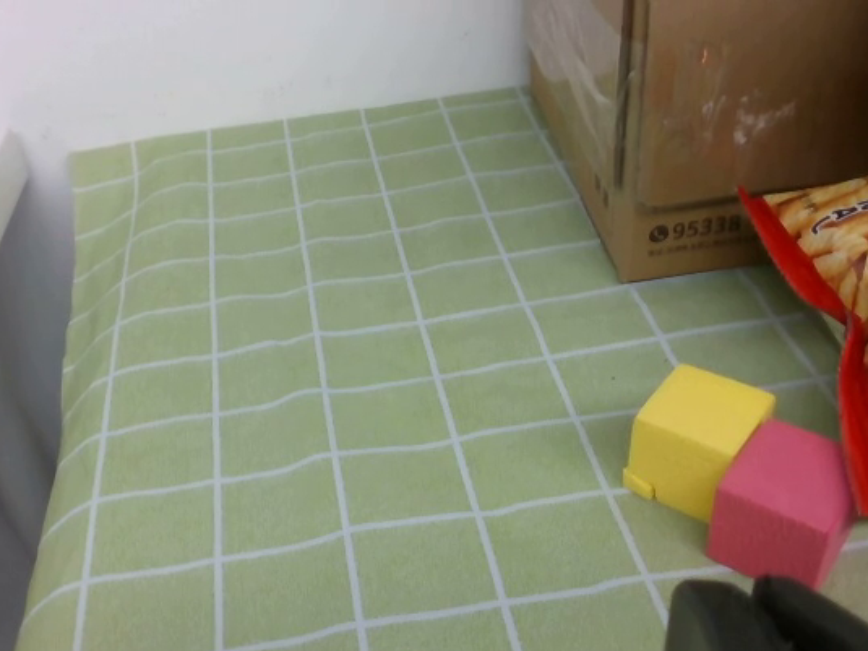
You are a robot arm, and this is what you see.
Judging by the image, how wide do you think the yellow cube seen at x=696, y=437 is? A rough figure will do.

35mm.

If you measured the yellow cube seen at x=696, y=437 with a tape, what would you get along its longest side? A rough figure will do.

51mm.

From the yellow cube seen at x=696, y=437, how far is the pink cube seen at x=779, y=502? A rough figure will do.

36mm.

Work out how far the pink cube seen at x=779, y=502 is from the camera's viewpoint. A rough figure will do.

309mm.

